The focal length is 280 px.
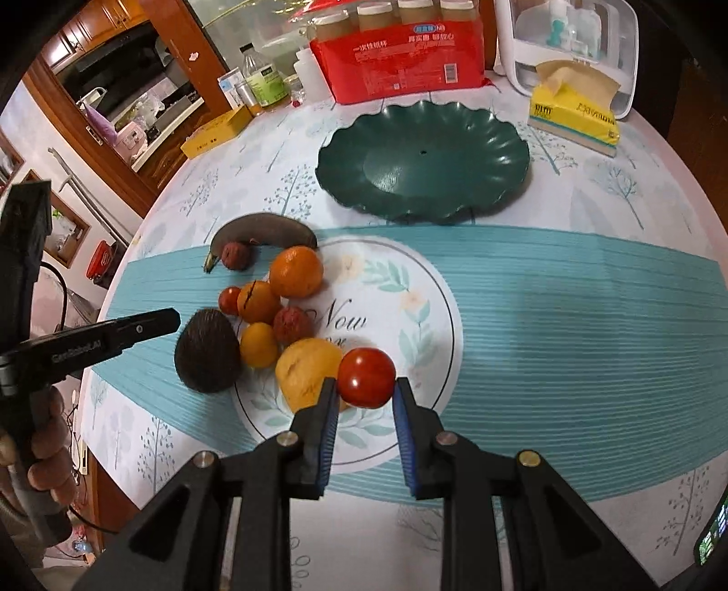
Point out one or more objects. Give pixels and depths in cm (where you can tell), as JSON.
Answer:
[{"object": "green scalloped plate", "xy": [422, 159], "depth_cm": 27.2}, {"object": "red package", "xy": [401, 54]}, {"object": "small red tomato", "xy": [366, 377], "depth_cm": 11.0}, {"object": "yellow tissue box", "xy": [573, 118]}, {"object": "white appliance", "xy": [568, 41]}, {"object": "yellow citrus", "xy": [307, 372], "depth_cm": 15.5}]

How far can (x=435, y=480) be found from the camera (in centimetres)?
6.1

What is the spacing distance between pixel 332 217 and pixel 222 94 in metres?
0.66

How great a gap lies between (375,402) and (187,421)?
22.2cm

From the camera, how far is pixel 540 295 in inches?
7.27

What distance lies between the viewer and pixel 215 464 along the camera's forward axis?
0.06 metres

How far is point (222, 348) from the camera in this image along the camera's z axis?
19.1cm

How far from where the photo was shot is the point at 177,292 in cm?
30.2

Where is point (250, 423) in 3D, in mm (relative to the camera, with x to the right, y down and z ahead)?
(-95, 92, 203)

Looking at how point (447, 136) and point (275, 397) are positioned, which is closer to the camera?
point (275, 397)

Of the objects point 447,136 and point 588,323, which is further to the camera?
point 447,136

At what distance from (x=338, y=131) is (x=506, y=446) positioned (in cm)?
38.3

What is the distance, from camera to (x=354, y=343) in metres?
0.21

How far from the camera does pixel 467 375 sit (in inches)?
7.01

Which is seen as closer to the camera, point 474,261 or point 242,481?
point 242,481

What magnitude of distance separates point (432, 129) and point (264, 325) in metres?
0.31

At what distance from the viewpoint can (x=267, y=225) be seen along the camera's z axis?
0.25m

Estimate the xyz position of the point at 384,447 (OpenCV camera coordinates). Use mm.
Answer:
(13, 91, 172)
